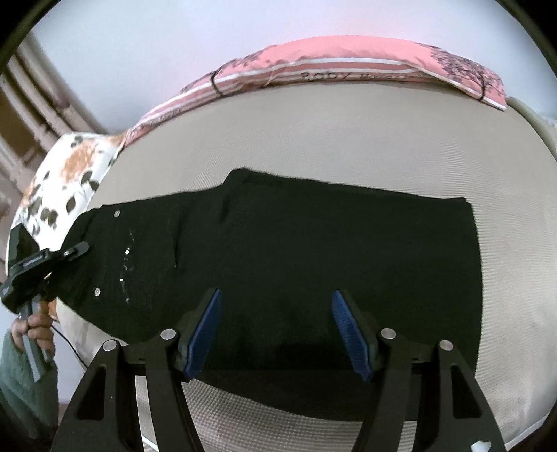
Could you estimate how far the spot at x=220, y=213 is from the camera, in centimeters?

23.6

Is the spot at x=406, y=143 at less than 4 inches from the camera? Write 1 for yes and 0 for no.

0

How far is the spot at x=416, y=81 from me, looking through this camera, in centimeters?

27.8

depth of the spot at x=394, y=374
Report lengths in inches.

2.0

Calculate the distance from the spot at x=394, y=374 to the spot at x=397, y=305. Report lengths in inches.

4.4

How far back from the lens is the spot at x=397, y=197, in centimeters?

18.9

